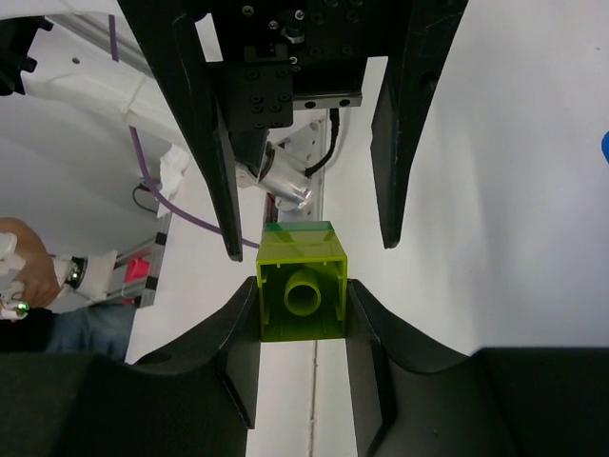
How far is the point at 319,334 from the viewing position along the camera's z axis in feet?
0.446

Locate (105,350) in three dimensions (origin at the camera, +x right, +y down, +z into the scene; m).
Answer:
(-0.545, 0.311, 0.980)

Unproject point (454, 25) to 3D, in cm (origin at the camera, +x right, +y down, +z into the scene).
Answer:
(5.4, -7.9, 14.0)

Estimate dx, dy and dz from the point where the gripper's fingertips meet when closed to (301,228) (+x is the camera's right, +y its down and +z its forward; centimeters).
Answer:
(-0.2, -2.3, 1.7)

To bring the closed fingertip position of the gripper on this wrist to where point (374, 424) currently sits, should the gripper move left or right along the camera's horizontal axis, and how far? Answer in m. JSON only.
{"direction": "right", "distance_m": 0.017}

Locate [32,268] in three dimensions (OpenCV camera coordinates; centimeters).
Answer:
(-71.3, 9.2, 94.7)

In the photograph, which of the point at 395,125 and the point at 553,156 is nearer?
the point at 395,125

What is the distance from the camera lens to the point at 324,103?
0.204 meters

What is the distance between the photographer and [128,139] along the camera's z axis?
120.0 cm

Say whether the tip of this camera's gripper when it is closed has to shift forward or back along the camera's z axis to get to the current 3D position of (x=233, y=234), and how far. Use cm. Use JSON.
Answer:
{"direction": "forward", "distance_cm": 2.9}

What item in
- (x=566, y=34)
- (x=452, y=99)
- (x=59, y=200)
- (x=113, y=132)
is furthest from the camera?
(x=59, y=200)

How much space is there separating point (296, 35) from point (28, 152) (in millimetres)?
1481

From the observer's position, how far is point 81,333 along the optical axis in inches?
39.54

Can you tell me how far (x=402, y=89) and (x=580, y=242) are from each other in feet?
0.767

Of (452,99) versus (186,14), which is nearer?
(186,14)

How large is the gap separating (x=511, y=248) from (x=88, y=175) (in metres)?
1.494

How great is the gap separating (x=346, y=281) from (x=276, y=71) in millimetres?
106

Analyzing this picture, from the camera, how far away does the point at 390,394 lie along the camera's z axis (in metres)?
0.072

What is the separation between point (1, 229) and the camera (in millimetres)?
916

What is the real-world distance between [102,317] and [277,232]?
1036 mm

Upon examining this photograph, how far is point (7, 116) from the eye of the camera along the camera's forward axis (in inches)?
43.79

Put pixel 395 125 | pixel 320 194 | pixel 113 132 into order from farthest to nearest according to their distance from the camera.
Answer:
pixel 113 132 > pixel 320 194 > pixel 395 125

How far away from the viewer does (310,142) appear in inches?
22.66

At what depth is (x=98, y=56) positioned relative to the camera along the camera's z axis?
0.383 metres

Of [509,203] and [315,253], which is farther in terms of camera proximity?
[509,203]

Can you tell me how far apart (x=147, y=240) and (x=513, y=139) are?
844 millimetres

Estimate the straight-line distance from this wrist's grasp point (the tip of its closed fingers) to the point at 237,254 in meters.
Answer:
0.050
